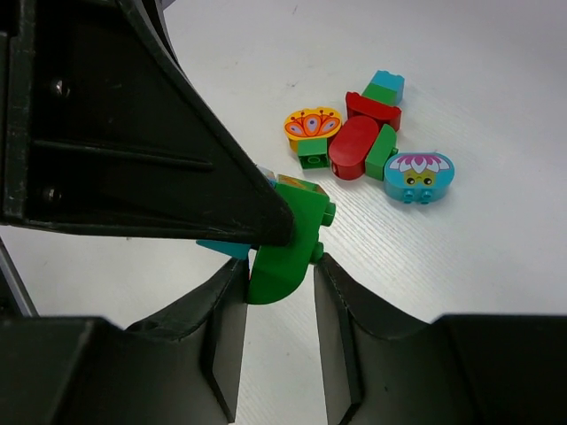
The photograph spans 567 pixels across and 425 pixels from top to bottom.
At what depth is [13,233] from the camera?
0.459 meters

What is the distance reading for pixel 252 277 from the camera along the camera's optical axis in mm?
121

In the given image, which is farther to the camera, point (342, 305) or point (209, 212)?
point (209, 212)

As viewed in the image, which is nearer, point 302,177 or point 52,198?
point 52,198

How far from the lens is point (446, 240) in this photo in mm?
328

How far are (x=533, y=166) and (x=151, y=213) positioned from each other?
0.366m

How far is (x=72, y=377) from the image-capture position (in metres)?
0.031

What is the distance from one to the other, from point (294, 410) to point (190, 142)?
0.930 ft

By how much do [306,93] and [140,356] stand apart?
0.423 meters

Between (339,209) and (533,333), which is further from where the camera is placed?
(339,209)

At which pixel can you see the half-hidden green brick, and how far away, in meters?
(288,249), 0.125 meters

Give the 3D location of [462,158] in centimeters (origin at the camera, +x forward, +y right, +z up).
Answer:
(35.3, 18.5, 5.3)

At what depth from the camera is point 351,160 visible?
13.65 inches

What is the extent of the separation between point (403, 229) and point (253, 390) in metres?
0.208

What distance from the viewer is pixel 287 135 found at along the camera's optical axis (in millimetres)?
376

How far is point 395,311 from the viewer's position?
81 millimetres

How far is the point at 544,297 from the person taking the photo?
0.292 m

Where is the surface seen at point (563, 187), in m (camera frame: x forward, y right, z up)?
(0.320, 0.262, 0.022)
